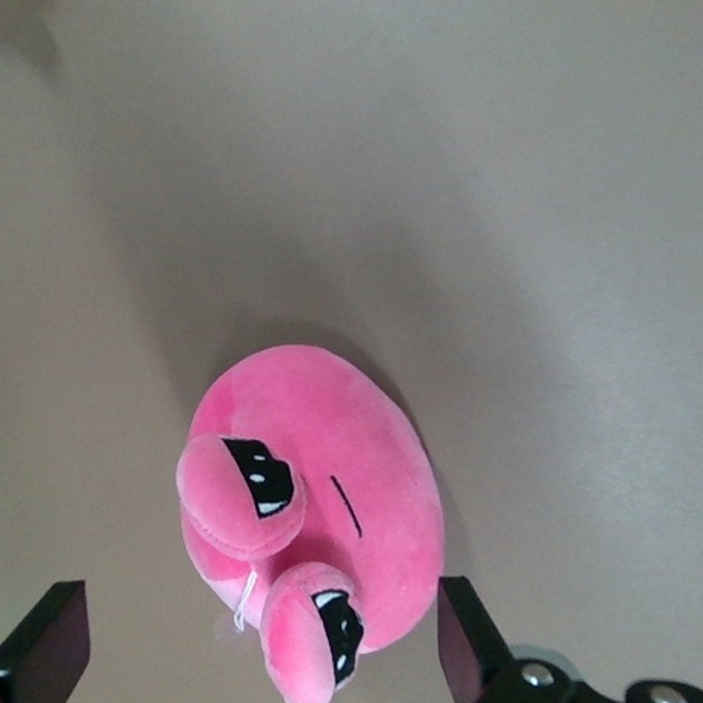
How far must the jaws travel forward to reach the level of the pink toy? I need it in centimeters. Answer: 12.5
Lateral shift needed to align the end effector with the pink toy? I need it in centimeters. Answer: 1.4 right
